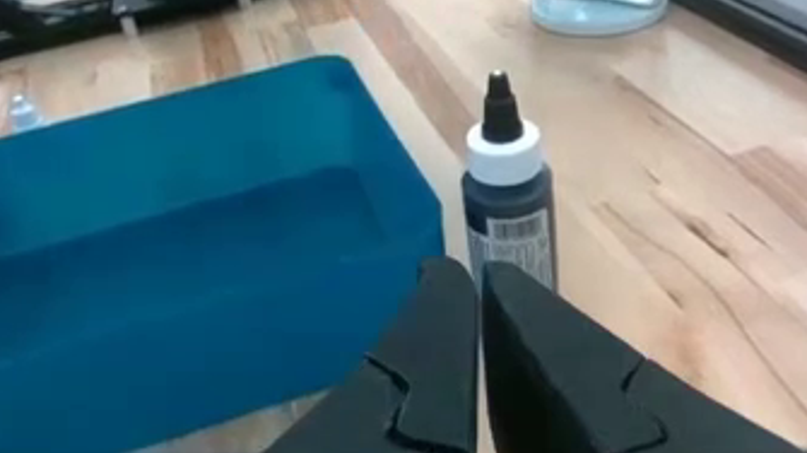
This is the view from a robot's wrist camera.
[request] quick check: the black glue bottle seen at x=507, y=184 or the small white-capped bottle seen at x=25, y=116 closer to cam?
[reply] Comparing the black glue bottle seen at x=507, y=184 with the small white-capped bottle seen at x=25, y=116, the nearer to the camera is the black glue bottle.
